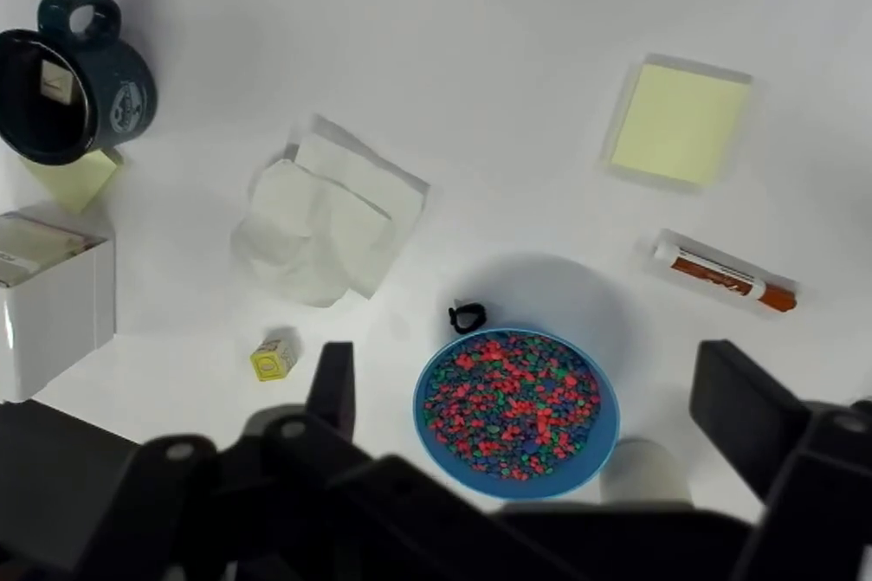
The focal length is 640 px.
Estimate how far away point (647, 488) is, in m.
0.54
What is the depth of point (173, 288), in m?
0.67
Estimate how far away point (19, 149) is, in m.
0.52
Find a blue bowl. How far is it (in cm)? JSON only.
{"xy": [575, 472], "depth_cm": 58.4}
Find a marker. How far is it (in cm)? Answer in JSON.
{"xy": [702, 268], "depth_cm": 51.5}
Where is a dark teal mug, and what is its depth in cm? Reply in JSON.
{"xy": [98, 117], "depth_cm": 50.2}
